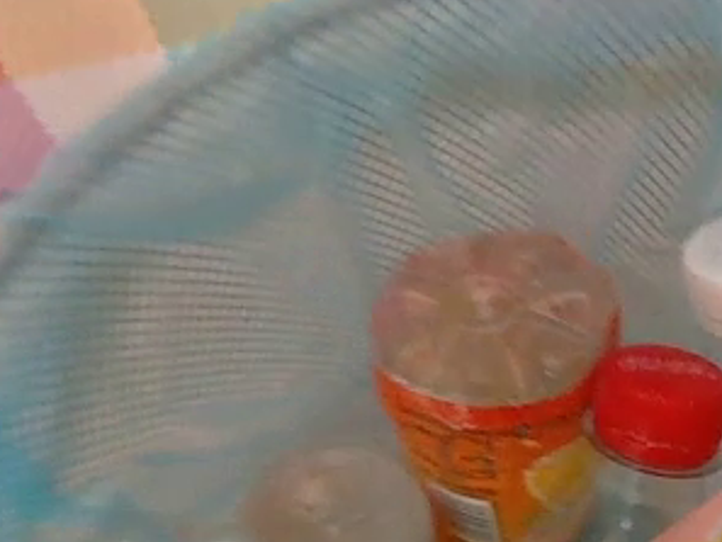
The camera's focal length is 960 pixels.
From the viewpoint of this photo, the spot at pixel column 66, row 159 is 7.4 inches away.
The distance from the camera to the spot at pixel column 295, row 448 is 10.6 inches.
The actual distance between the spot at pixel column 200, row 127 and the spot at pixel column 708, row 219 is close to 5.2 inches.
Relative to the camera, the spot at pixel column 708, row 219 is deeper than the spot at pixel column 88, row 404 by 1.6 inches.
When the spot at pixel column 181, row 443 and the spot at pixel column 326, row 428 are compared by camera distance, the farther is the spot at pixel column 326, row 428.
